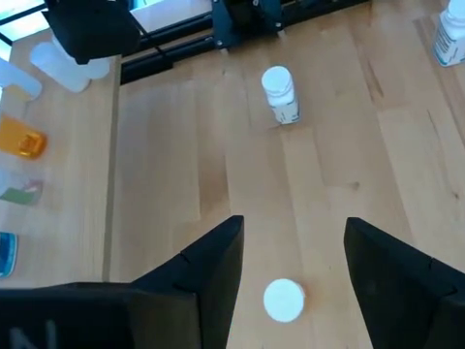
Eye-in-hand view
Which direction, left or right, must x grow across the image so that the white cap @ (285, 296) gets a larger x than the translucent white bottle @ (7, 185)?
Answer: Right.
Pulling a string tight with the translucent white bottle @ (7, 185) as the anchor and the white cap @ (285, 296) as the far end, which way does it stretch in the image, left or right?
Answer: Right.
